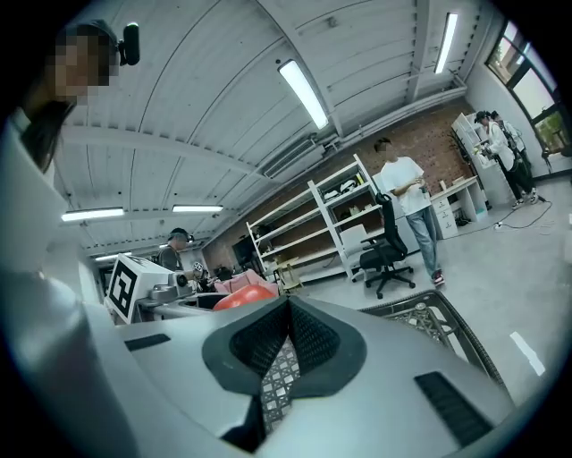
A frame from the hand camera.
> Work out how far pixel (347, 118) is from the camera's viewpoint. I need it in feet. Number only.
7.3
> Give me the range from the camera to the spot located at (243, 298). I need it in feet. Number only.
0.4
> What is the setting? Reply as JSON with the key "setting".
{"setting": "indoor workshop or office"}
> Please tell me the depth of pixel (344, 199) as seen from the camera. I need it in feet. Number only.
8.5
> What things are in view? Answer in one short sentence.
In view are a gripper, several people, a black office chair, white shelves, a desk with drawers, a white cube with a black marker, a red object and ceiling lights.
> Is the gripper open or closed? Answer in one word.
Closed
